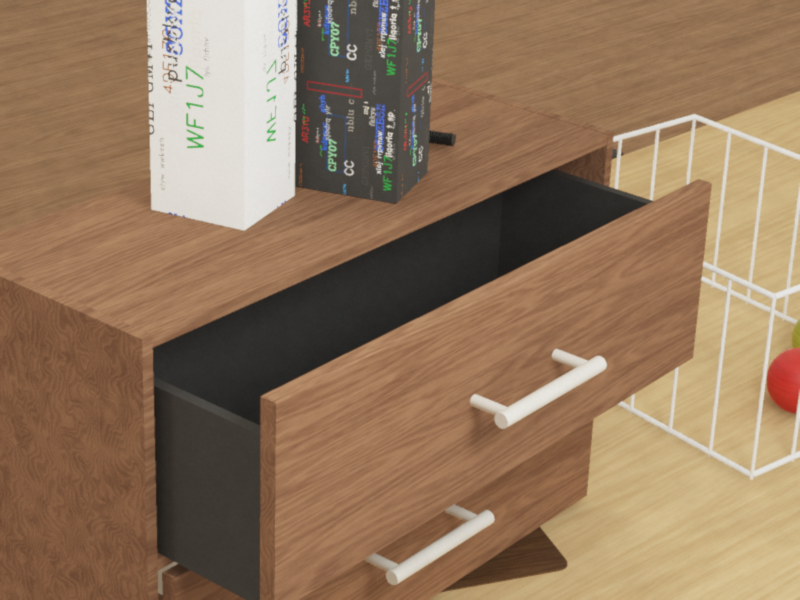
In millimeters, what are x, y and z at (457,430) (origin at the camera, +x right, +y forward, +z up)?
(37, 1278, -85)

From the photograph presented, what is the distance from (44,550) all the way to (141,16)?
3.909m

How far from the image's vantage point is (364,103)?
4.393ft

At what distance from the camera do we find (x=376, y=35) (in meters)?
1.316

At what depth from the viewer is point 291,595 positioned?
3.900 feet

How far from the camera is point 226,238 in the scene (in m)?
1.299

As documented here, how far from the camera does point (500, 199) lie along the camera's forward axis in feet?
5.146

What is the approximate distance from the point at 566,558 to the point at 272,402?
0.504 metres

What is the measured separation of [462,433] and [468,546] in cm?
23.9

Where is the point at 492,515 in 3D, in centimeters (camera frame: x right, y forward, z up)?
(6.8, 144.7, -15.8)

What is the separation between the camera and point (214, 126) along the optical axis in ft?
4.230

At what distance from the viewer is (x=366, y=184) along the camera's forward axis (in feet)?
4.472

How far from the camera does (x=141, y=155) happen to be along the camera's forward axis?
4.195 metres

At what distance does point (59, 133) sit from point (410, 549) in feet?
9.859

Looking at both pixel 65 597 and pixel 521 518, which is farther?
pixel 521 518

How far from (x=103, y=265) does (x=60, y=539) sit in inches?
7.18

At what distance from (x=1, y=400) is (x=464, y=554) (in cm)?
40.1

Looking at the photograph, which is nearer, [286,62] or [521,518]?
[286,62]

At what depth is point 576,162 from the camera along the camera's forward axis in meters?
1.528

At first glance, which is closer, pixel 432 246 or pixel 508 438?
pixel 508 438

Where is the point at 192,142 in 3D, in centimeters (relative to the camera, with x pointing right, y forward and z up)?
(-13.7, 130.2, 10.4)
